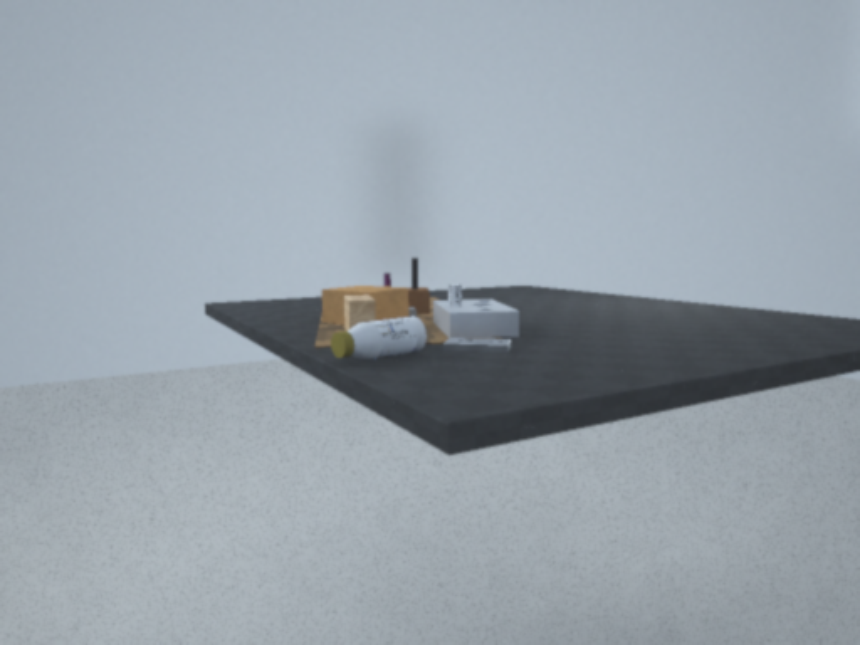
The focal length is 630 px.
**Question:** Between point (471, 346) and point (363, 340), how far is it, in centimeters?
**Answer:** 15.0

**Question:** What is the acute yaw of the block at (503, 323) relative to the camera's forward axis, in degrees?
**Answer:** 8

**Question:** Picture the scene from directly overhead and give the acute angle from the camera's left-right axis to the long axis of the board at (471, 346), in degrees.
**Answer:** 13

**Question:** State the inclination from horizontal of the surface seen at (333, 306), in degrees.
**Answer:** 90

